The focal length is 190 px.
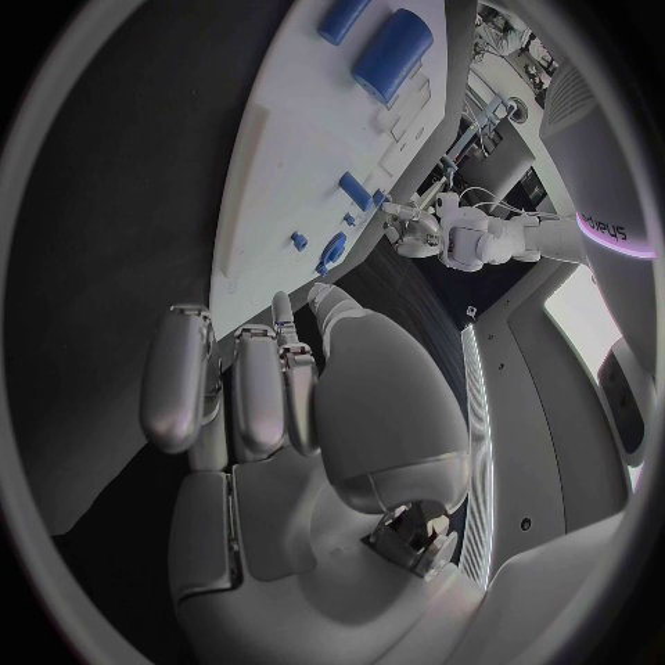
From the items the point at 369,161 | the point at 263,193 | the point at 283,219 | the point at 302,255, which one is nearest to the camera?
the point at 263,193

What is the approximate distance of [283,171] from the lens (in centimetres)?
10.5

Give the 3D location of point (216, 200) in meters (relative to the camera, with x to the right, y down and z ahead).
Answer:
(-0.075, -0.072, 0.102)

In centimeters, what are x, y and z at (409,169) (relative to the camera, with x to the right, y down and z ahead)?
(19.9, -31.5, 36.1)

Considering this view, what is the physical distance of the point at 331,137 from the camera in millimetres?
116

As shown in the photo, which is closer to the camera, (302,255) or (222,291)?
(222,291)

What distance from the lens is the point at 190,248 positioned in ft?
0.36

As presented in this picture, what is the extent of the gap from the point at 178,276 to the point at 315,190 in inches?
5.06

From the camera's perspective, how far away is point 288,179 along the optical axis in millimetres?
115

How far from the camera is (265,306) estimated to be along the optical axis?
28.0 cm

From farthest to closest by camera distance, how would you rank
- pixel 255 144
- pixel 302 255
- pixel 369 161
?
1. pixel 302 255
2. pixel 369 161
3. pixel 255 144

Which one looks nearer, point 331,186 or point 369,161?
point 331,186

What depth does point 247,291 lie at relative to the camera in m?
0.20

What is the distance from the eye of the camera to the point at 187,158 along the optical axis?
66mm

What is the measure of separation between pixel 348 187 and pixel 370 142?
0.07m

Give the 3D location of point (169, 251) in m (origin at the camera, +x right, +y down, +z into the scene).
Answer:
(-0.105, -0.043, 0.094)

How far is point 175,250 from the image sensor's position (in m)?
0.10

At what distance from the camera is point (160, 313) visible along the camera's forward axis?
11.8cm

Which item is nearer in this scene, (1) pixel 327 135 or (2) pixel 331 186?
(1) pixel 327 135

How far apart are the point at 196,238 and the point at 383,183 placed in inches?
12.05

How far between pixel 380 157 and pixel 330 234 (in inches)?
4.95

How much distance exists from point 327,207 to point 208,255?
13.1 centimetres

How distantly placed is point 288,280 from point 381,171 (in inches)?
8.16
